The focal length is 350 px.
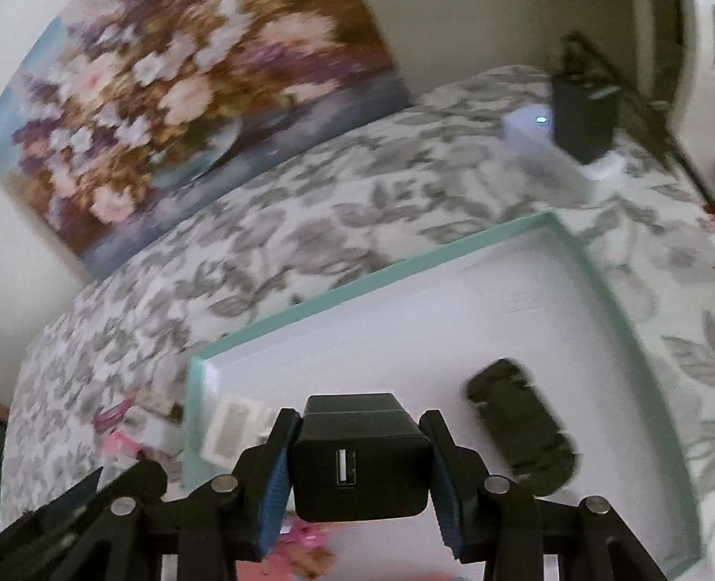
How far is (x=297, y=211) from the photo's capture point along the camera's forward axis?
0.354 metres

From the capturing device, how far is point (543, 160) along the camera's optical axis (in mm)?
255

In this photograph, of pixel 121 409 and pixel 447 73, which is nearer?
pixel 121 409

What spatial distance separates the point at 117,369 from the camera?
0.352m

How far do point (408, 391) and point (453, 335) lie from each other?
46mm

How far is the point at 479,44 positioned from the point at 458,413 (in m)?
0.490

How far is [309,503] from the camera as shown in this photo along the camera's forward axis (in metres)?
0.092

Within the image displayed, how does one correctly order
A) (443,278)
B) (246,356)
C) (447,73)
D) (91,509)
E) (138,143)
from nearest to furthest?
(91,509) < (443,278) < (246,356) < (138,143) < (447,73)

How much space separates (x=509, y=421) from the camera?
15.0cm

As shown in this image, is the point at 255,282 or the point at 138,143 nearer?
the point at 255,282

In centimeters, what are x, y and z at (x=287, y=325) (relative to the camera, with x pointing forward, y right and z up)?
(25.2, -5.1, -2.5)

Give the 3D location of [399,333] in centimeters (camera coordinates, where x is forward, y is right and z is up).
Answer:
(23.0, 2.8, -2.9)

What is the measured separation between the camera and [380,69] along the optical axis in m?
0.358

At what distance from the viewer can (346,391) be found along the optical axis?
0.728 feet

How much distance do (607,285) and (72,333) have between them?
74.7 cm

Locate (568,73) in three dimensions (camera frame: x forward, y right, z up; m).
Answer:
(0.177, 0.145, 0.156)

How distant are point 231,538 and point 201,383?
0.223 meters

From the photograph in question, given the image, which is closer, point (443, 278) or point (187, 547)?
point (187, 547)

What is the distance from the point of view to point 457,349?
209 mm

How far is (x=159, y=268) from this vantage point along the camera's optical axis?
16.78 inches

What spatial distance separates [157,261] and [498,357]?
45.2 centimetres

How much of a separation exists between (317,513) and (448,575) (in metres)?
0.112

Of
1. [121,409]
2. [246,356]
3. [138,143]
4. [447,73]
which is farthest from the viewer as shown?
[447,73]
